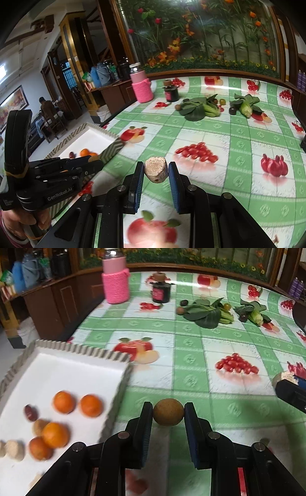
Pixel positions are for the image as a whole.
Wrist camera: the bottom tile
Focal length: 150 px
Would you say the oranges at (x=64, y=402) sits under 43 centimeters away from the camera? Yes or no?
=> Yes
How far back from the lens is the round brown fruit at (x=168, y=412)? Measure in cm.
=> Approximately 11.2 centimeters
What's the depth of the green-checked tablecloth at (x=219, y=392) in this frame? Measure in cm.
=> Approximately 22.0 centimeters
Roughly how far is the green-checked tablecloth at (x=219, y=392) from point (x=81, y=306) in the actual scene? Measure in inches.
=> Approximately 57.9 inches
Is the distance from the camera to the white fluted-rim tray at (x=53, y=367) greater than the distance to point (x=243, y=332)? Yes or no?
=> No
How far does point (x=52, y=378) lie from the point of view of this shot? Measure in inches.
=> Approximately 8.9 inches
